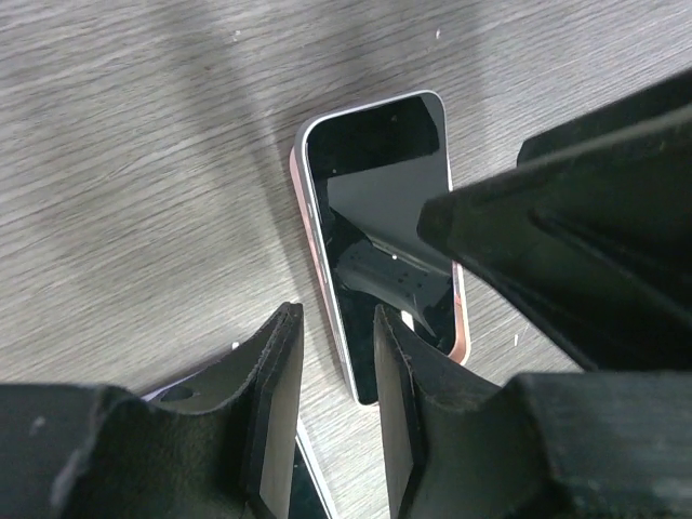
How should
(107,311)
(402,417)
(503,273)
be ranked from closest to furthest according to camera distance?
1. (402,417)
2. (503,273)
3. (107,311)

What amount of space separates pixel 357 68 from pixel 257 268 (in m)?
0.099

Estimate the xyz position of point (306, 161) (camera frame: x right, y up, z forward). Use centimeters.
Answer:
(-1.5, 3.8, 16.1)

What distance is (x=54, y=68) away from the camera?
14.1 cm

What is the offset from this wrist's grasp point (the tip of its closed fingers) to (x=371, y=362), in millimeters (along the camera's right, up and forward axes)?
(15, -32, 63)

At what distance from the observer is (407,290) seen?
0.210 metres

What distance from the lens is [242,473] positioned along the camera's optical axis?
0.206ft

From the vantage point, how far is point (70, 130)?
5.80 inches

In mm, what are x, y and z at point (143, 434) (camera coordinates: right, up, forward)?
(-18, -15, 37)

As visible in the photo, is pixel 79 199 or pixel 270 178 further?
pixel 270 178

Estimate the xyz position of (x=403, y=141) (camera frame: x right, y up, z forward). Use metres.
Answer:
(0.024, 0.051, 0.178)

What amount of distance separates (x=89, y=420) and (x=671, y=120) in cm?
9.4

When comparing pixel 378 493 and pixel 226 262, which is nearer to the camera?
pixel 226 262

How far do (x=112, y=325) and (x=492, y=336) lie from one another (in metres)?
0.215

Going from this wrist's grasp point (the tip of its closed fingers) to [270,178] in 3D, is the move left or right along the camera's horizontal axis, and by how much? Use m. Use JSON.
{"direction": "left", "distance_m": 0.029}

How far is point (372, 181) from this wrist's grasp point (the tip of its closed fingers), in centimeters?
6.1

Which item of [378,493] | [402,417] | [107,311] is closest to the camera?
[402,417]

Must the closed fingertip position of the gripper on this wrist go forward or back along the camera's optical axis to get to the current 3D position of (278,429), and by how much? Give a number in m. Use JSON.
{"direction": "back", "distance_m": 0.061}

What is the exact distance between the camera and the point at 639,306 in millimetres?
86

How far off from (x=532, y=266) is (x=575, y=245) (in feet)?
0.042

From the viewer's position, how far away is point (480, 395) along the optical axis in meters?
0.072

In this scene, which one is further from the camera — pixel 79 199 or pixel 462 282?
pixel 462 282

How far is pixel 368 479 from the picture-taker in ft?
0.861

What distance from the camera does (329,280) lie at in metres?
0.186

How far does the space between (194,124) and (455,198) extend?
10.8 cm

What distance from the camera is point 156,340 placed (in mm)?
182
